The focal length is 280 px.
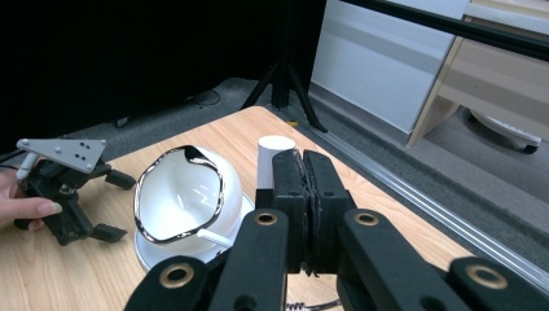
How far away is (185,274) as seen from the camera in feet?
0.185

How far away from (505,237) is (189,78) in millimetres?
1705

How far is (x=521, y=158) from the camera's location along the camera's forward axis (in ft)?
4.990

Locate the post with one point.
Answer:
(266,163)

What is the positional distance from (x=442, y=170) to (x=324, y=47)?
0.966 metres

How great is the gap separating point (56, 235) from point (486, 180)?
166.9 cm

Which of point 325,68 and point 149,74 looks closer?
point 149,74

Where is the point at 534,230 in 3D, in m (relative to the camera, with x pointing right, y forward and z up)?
(1.088, 1.171, -0.313)

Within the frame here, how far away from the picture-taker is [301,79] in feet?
5.637

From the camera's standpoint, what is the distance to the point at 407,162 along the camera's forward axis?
1454mm

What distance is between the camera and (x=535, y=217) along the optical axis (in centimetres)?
122.0

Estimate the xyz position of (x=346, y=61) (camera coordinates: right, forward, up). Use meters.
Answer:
(0.423, 1.642, 0.547)

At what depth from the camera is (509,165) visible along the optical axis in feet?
4.831

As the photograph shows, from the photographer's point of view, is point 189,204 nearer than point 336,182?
No

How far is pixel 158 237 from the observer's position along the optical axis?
33.4 cm

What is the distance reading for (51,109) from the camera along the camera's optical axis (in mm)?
1252

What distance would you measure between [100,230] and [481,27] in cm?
109.7

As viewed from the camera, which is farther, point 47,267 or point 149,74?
point 149,74
